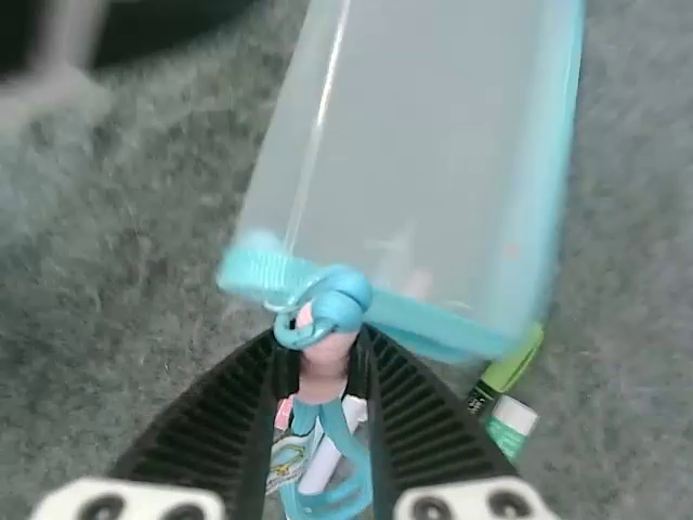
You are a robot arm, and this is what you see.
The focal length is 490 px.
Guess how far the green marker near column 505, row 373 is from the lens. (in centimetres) 25.0 centimetres
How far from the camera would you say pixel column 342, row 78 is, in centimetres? 24.8 centimetres
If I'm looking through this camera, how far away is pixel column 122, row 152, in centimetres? 23.2 centimetres
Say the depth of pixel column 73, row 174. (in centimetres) 23.0 centimetres
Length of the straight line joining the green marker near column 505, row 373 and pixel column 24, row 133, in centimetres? 26.0 centimetres
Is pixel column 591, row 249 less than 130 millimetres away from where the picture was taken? no
